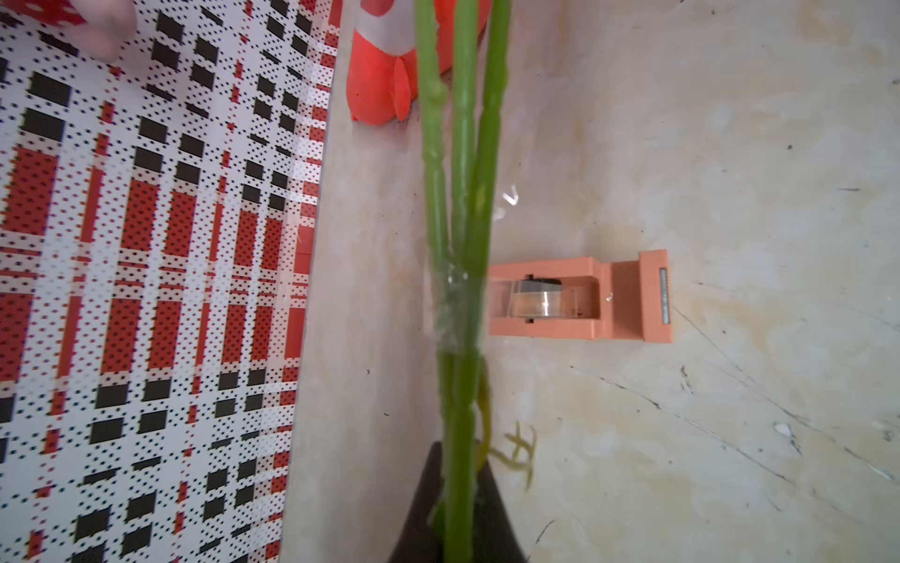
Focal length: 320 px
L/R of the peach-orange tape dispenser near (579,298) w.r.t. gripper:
Right.
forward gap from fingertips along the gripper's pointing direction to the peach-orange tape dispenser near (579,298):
9.9 cm.
